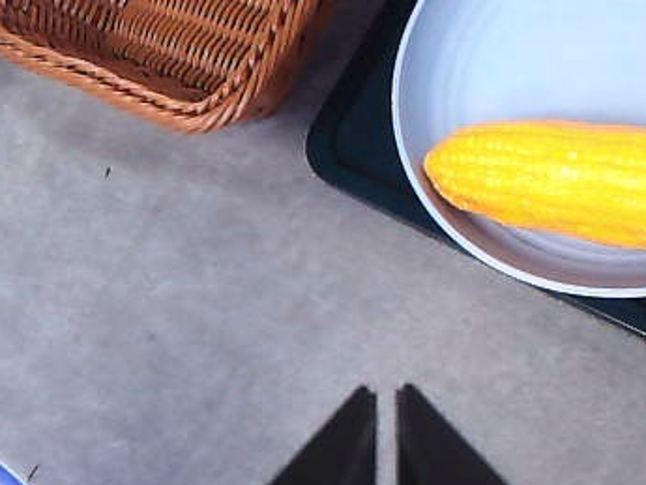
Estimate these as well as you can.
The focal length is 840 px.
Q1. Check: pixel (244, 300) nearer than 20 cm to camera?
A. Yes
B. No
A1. B. No

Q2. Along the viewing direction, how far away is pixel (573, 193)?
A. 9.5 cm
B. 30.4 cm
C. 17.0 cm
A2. B. 30.4 cm

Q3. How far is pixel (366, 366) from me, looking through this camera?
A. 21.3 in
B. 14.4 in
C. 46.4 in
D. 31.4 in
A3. B. 14.4 in

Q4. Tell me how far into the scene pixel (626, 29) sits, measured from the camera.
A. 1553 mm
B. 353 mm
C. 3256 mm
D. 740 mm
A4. B. 353 mm

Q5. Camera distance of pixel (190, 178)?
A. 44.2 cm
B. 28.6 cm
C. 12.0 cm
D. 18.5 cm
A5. A. 44.2 cm

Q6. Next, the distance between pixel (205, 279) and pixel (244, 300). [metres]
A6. 0.026 m

